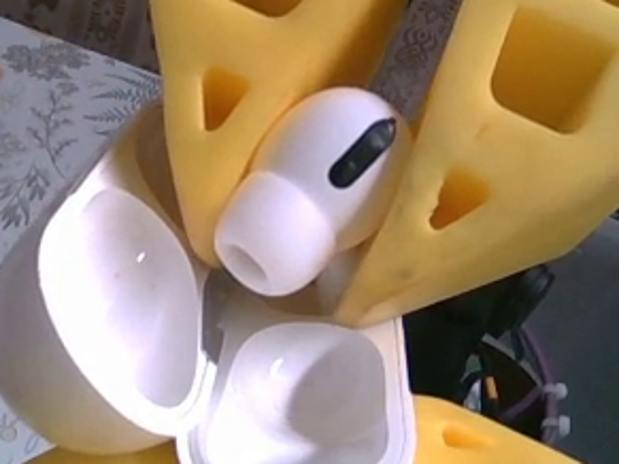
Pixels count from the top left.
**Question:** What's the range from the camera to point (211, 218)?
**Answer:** 84 millimetres

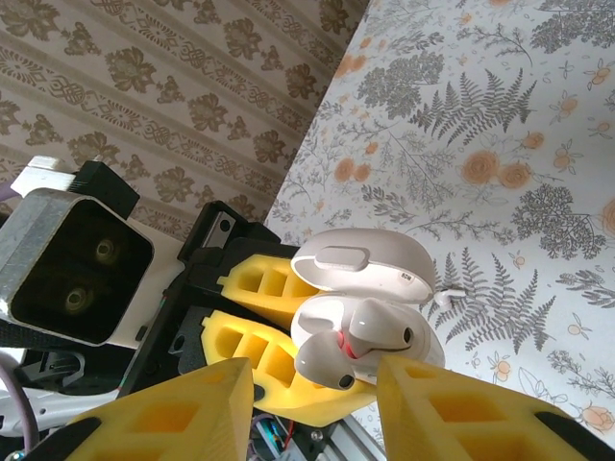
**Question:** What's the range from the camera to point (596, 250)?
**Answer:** 313 millimetres

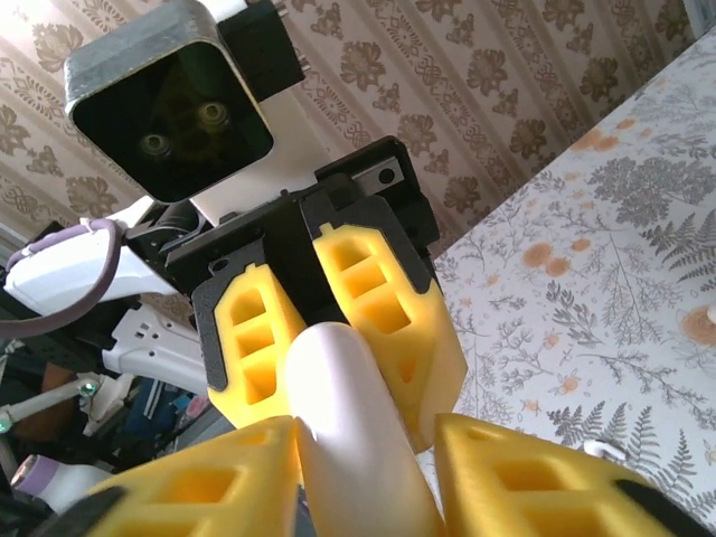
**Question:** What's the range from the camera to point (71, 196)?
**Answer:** 639 millimetres

